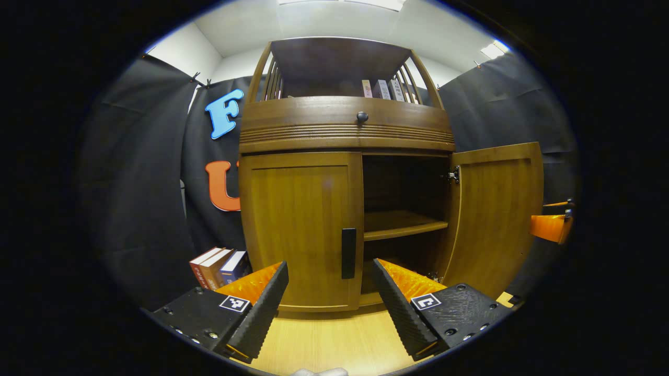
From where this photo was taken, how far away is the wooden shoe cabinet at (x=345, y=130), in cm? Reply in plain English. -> From the viewpoint of this photo, the wooden shoe cabinet at (x=345, y=130) is 33.2 cm away.
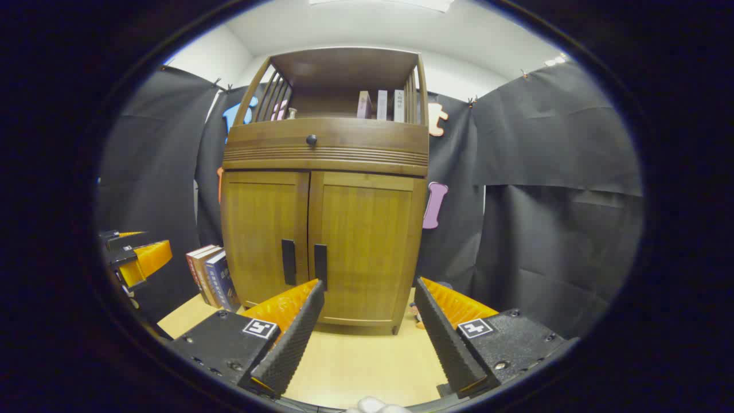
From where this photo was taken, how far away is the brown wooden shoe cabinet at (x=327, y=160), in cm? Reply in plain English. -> From the viewpoint of this photo, the brown wooden shoe cabinet at (x=327, y=160) is 40.8 cm away.
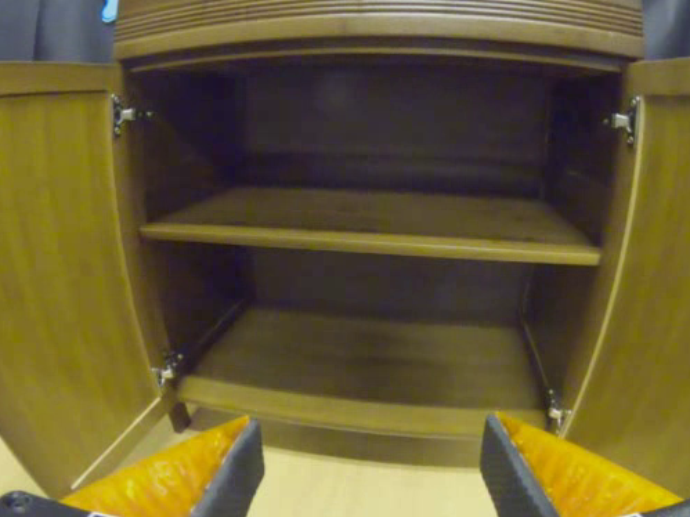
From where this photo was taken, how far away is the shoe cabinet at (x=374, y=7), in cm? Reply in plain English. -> From the viewpoint of this photo, the shoe cabinet at (x=374, y=7) is 35.4 cm away.
